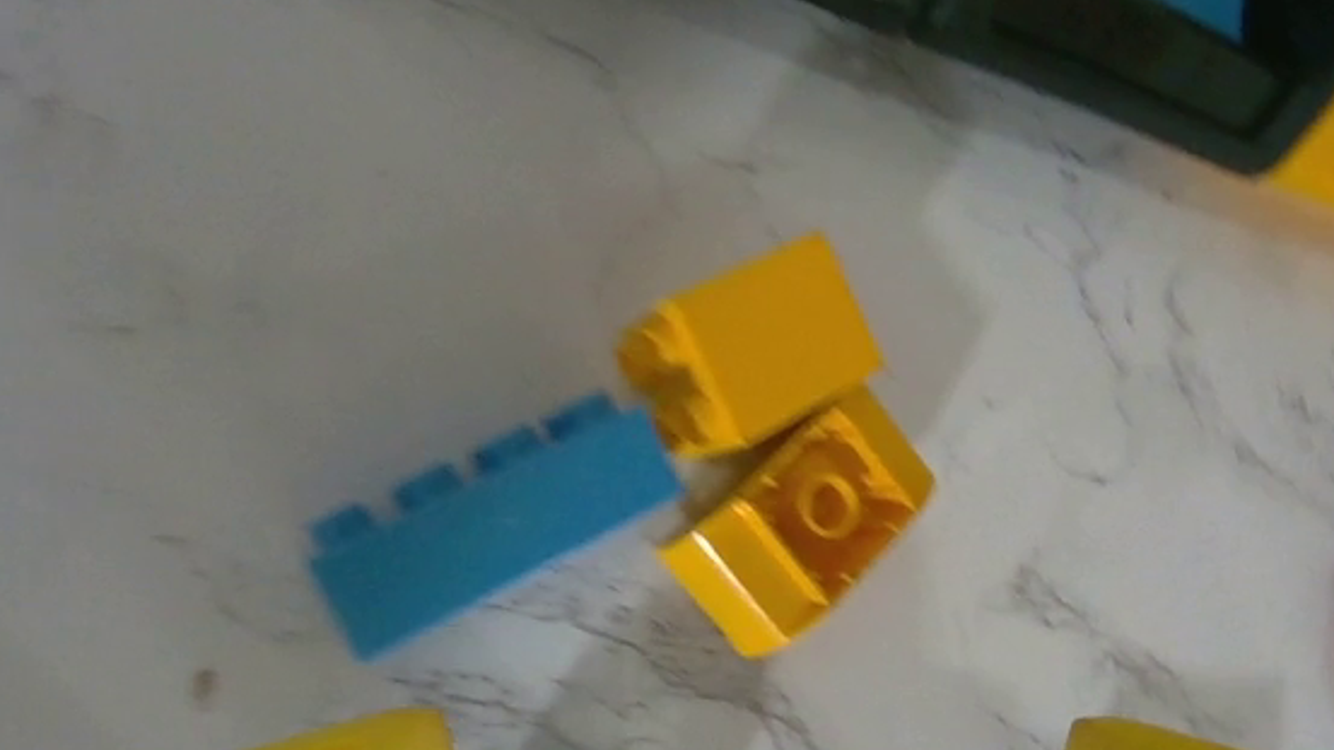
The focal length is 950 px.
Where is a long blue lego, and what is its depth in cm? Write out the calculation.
Position in the image: (546, 495)
Edge pixels: (326, 600), (653, 429)
Span in pixels = √((653 - 326)² + (600 - 429)²) = 369 px
True span ≈ 6.2 cm
Distance from the camera = focal length × true span / span in pixels = 950 × 6.2 / 369 = 16.0 cm
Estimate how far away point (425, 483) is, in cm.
16.1
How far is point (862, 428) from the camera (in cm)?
20.6
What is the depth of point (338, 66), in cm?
18.6
